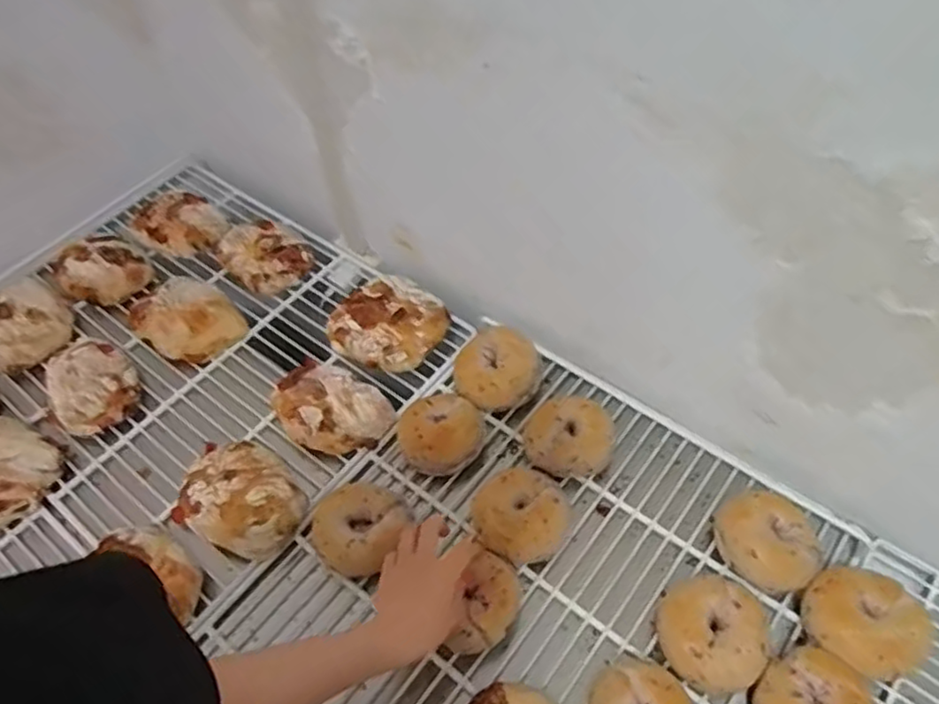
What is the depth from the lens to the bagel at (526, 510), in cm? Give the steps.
Edge pixels: (477, 489), (561, 545)
Real size across the line of sight ~ 10.7 cm
Size in pixels = sqrt((561 - 477)**2 + (545 - 489)**2) = 101 px
Focal length ~ 690 px
Distance = focal length * real size / size in pixels = 690 * 10.7 / 101 = 73.1 cm
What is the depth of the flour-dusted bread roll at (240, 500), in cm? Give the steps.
Edge pixels: (188, 469), (295, 534)
Real size across the line of sight ~ 13.8 cm
Size in pixels = sqrt((295 - 188)**2 + (534 - 469)**2) = 125 px
Distance = focal length * real size / size in pixels = 690 * 13.8 / 125 = 76.2 cm
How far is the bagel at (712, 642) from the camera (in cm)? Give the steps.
Edge pixels: (712, 573), (712, 696)
Real size across the line of sight ~ 11.5 cm
Size in pixels = 696 - 573 = 123 px
Distance = focal length * real size / size in pixels = 690 * 11.5 / 123 = 64.5 cm
